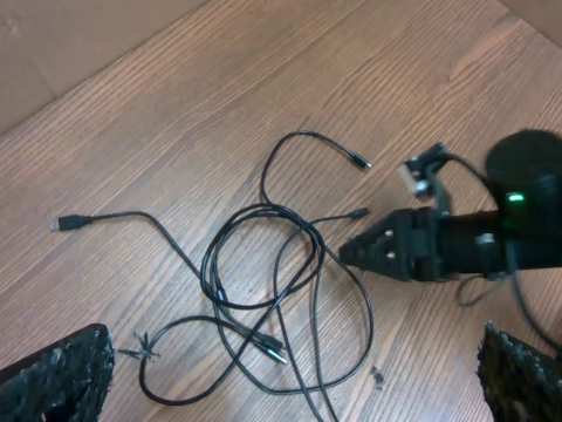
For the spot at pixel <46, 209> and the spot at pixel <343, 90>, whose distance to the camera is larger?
The spot at pixel <343, 90>
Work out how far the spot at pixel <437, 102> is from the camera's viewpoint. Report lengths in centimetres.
62.6 cm
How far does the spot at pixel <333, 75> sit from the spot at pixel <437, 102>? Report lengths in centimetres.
18.3 cm
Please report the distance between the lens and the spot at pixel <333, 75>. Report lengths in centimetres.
61.3 cm
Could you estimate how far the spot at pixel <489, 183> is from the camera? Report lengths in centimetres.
28.1 cm
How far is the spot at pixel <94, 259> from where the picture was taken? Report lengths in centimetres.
46.4 cm
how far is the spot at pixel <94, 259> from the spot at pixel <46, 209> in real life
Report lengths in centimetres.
8.8 cm
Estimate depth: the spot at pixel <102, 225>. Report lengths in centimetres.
47.9 cm
